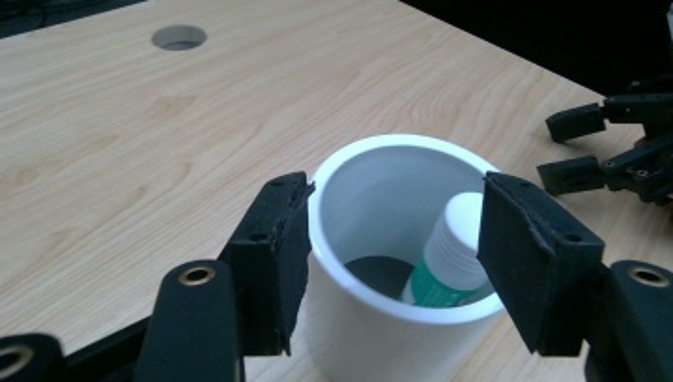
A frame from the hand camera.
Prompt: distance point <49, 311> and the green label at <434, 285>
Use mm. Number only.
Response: 192

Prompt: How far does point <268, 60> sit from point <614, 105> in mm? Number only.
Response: 293

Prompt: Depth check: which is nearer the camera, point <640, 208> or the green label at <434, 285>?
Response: green label at <434, 285>

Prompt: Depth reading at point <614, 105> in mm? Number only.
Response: 298

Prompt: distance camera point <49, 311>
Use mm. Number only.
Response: 211

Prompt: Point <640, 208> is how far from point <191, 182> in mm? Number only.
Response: 322

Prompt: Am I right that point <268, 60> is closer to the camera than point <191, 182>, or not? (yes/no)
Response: No.

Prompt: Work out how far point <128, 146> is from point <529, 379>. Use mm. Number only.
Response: 289

